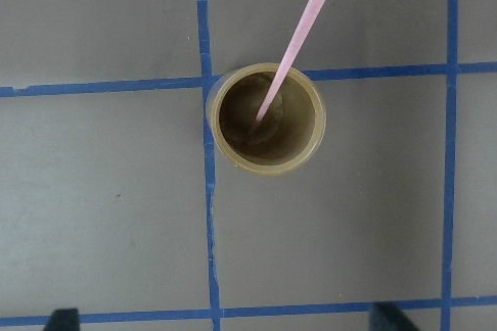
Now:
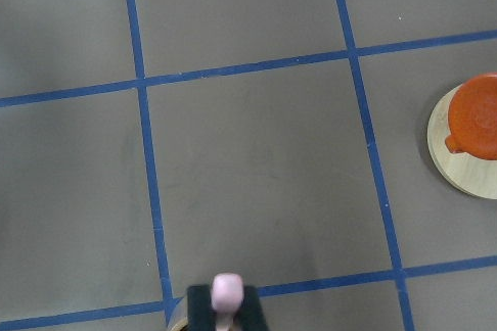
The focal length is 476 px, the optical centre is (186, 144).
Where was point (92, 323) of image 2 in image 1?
[126, 94]
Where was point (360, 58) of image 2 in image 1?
out of view
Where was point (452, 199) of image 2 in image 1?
out of view
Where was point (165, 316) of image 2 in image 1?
[202, 92]
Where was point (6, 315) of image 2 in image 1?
[35, 79]
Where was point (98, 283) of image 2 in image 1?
[134, 53]
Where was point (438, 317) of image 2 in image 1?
[482, 115]
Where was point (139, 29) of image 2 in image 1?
out of view
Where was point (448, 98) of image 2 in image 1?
out of view
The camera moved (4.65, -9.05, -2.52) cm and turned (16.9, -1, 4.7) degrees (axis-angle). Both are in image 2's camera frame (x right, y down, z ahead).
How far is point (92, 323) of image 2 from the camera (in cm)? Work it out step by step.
Same point in image 1: (126, 94)
Lens distortion: small
With the camera's turn undone = (126, 94) rotated by (-16.9, 1, -4.7) degrees = (136, 240)
Disparity in y = 240 − 323 = -83 px
Pixels from centre = 240 − 144 = 96 px
Depth = (focal length × move down − pixels from centre × move ahead) / disparity = (476 × (-9.05) − 96 × (-2.52)) / (-83) = (-4307.8 − (-241.92)) / (-83) = -4065.88 / (-83) = 49.0 cm
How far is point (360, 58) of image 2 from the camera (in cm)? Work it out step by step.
Same point in image 1: out of view, so can't triangulate
Depth ≈ 52.1 cm
